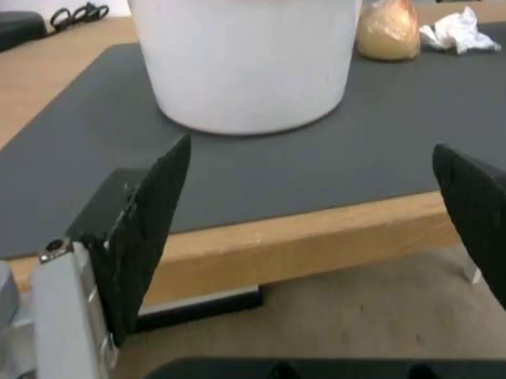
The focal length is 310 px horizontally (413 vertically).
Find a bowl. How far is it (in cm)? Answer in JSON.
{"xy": [248, 43], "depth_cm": 21.0}
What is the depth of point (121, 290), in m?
0.081
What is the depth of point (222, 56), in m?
0.215
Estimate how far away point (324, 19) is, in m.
0.223
